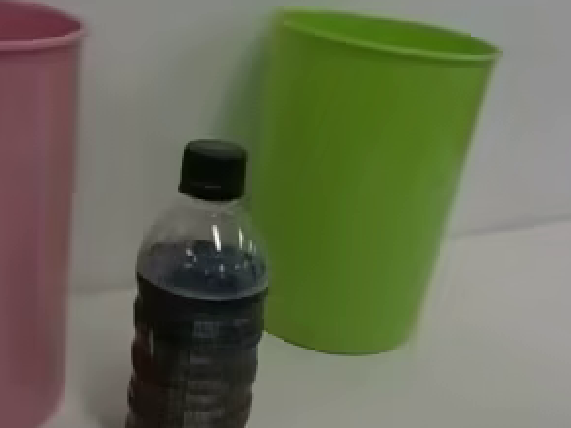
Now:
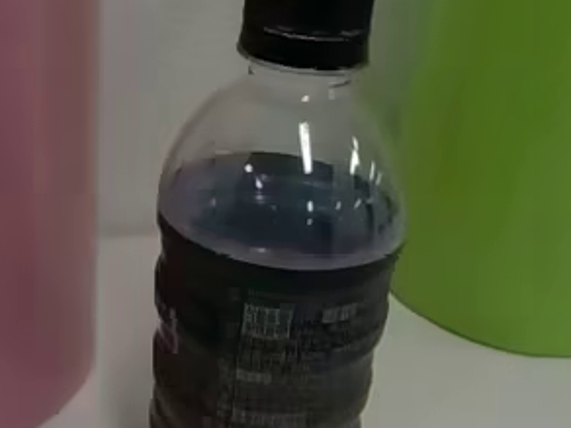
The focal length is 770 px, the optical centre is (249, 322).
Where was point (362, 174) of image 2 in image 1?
[246, 249]
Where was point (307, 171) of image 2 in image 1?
[219, 249]
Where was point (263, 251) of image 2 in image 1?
[200, 291]
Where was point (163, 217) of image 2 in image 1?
[141, 275]
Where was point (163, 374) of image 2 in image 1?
[141, 368]
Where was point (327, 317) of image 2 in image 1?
[236, 324]
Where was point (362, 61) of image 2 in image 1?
[241, 193]
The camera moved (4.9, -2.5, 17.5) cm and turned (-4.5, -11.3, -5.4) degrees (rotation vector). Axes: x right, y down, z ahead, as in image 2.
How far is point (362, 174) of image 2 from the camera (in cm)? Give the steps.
In image 1: (246, 249)
Lens distortion: small
Without the rotation = (246, 249) rotated by (4.5, 11.3, 5.4) degrees = (410, 193)
Shift in x = 410 − 362 = 48 px
Pixels from centre = 410 − 249 = 161 px
Depth = (focal length × move right − pixels from centre × move ahead) ÷ shift = (770 × 4.9 − 161 × 17.5) ÷ 48 = (3773 − 2817.5) ÷ 48 = 955.5 ÷ 48 = 19.9 cm
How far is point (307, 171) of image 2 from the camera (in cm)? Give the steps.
In image 1: (219, 249)
Lens distortion: small
Without the rotation = (219, 249) rotated by (4.5, 11.3, 5.4) degrees = (382, 191)
Shift in x = 382 − 307 = 75 px
Pixels from centre = 382 − 249 = 133 px
Depth = (focal length × move right − pixels from centre × move ahead) ÷ shift = (770 × 4.9 − 133 × 17.5) ÷ 75 = (3773 − 2327.5) ÷ 75 = 1445.5 ÷ 75 = 19.3 cm
